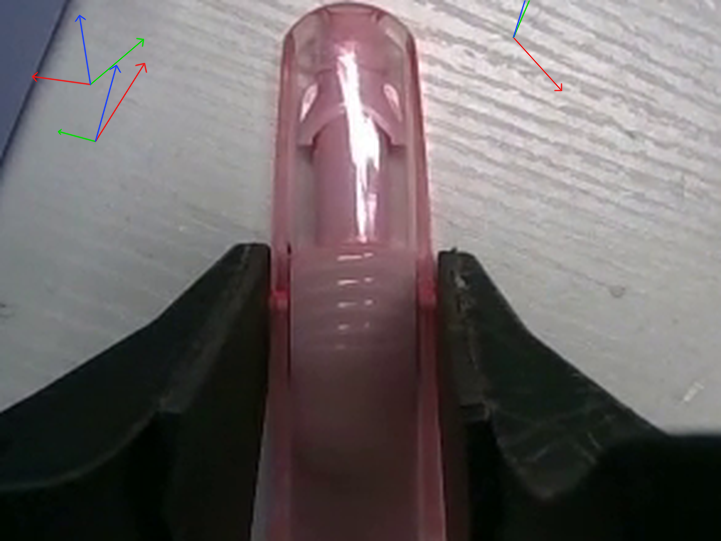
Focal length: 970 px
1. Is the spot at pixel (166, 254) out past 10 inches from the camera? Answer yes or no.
no
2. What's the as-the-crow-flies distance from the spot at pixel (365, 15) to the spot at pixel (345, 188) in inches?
1.1 inches
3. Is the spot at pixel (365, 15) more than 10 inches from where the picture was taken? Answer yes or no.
no
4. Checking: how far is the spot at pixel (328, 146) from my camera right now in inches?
5.6 inches
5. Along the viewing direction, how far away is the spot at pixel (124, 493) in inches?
2.6 inches
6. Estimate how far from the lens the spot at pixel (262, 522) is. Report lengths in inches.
6.1 inches
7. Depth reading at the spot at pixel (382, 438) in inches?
5.5 inches
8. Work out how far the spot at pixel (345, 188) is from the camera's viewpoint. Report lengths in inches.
5.6 inches
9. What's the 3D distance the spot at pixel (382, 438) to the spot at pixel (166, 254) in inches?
1.8 inches
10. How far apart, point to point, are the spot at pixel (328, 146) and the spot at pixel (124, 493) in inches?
3.3 inches
